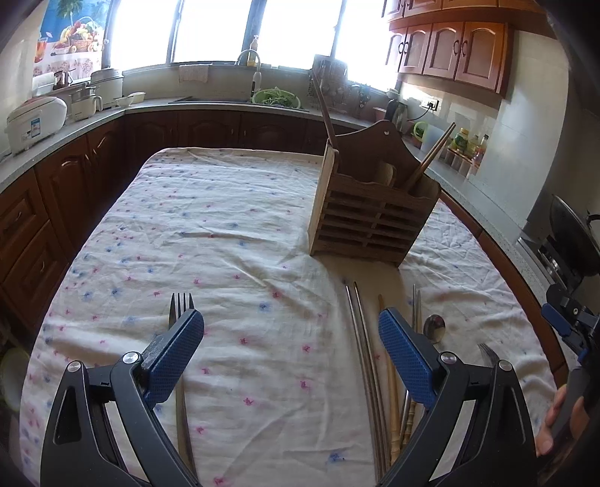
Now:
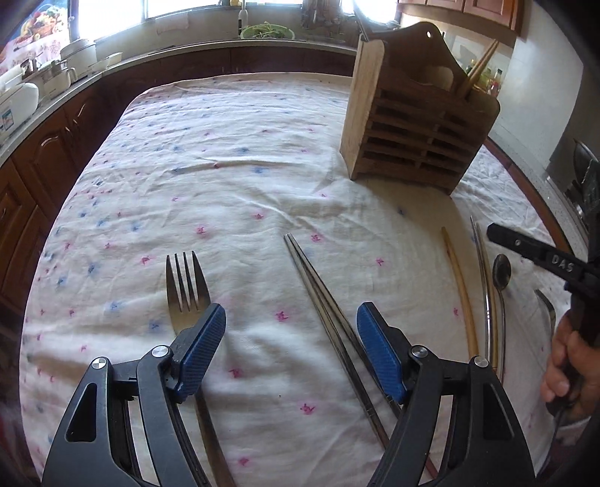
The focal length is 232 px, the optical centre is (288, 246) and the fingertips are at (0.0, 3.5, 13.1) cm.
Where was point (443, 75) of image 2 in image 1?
[386, 173]
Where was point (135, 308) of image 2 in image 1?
[145, 322]
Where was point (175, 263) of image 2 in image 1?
[177, 299]
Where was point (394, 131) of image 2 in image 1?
[343, 220]
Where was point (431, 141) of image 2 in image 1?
[374, 226]
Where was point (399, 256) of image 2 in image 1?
[336, 313]
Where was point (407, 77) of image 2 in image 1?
[352, 179]
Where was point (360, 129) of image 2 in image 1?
[317, 218]
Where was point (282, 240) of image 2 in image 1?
[251, 295]
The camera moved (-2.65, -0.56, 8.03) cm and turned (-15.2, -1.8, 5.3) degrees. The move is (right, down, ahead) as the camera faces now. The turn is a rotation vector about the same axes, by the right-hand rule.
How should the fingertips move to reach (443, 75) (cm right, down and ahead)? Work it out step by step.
Match in image 1: (386, 173)
Lens distortion: too large to triangulate
Depth by eye ≈ 12.8 cm
Right of the camera ≈ 13.8 cm
Down from the camera ≈ -15.2 cm
From the fingertips = (right, down, depth) - fingertips = (13.8, -15.2, 12.8) - (0.0, 3.5, 13.1) = (13.8, -18.7, -0.3) cm
Between the fingers? no
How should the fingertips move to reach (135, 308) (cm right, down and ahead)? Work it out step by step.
Match in image 1: (145, 322)
Lens distortion: too large to triangulate
Depth by eye ≈ 12.3 cm
Right of the camera ≈ -10.0 cm
Down from the camera ≈ 4.0 cm
From the fingertips = (right, down, depth) - fingertips = (-10.0, 4.0, 12.3) - (0.0, 3.5, 13.1) = (-10.0, 0.5, -0.8) cm
Between the fingers? no
